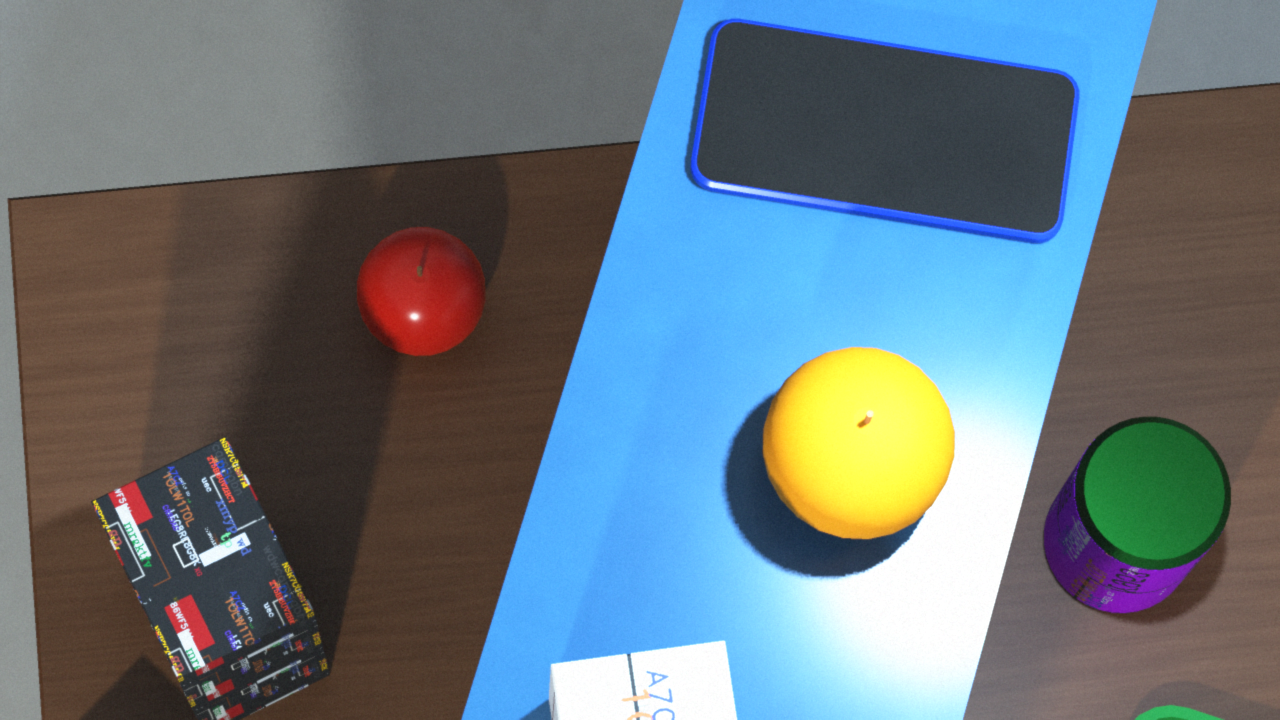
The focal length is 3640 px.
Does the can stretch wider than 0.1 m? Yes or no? no
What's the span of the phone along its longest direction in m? Somewhere around 0.15 m.
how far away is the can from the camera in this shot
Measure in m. Its depth is about 1.70 m.
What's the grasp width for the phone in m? About 0.07 m, judging by the image.
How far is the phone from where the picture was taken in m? Maybe 1.42 m.
